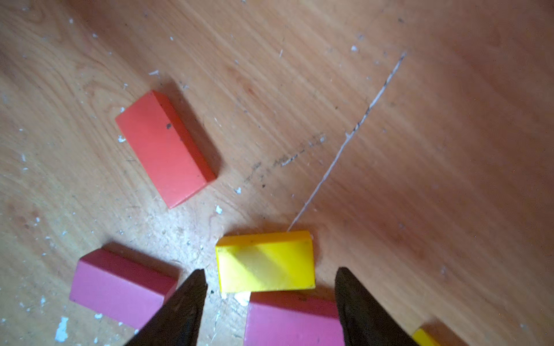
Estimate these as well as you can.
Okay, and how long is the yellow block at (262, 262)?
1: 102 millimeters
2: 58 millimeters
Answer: 2: 58 millimeters
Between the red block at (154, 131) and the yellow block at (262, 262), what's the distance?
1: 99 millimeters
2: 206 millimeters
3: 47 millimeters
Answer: 1: 99 millimeters
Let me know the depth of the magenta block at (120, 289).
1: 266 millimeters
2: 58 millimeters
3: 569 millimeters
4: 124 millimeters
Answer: 4: 124 millimeters
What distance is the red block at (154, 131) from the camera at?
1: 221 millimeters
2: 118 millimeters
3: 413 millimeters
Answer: 2: 118 millimeters
